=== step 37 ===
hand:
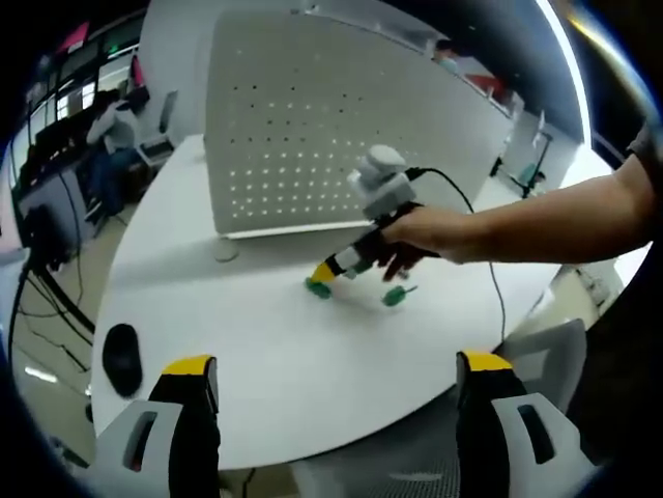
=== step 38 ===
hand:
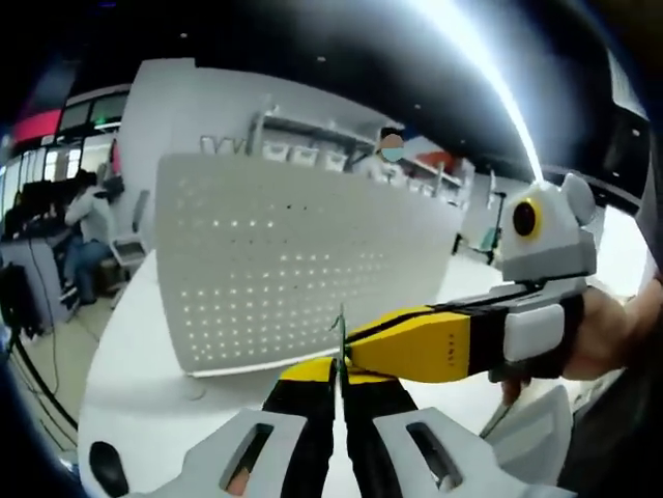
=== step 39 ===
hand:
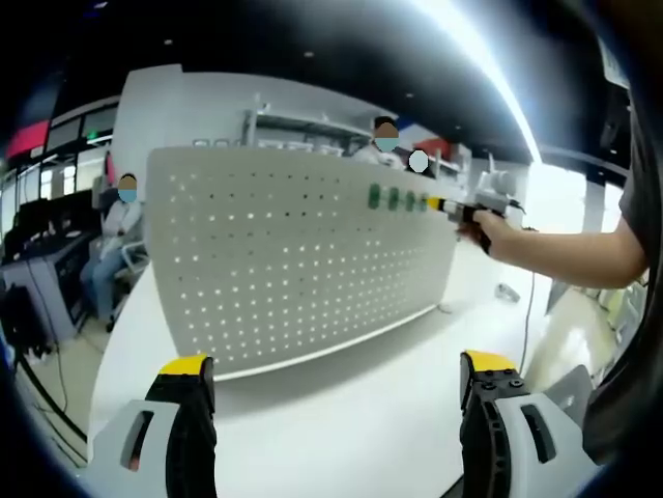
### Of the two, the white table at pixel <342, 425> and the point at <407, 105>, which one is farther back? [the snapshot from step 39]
the point at <407, 105>

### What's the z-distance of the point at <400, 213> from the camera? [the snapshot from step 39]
16.4 inches

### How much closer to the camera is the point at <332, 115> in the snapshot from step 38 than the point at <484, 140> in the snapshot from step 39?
26.5 inches

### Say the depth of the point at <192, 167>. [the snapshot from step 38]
8.6 inches

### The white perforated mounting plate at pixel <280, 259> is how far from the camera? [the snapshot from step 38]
12.9 inches

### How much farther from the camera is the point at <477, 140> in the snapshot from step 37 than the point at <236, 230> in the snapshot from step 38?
5.2 inches

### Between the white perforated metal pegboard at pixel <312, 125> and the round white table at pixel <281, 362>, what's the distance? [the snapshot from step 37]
12.8 inches

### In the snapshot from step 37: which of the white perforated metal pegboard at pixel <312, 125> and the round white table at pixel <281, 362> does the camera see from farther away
the white perforated metal pegboard

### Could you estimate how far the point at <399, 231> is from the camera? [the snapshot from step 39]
17.0 inches

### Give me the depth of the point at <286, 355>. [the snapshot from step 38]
15.7 inches

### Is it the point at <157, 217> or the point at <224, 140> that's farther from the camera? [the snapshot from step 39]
the point at <224, 140>

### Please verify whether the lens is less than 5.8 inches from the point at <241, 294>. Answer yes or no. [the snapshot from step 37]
no

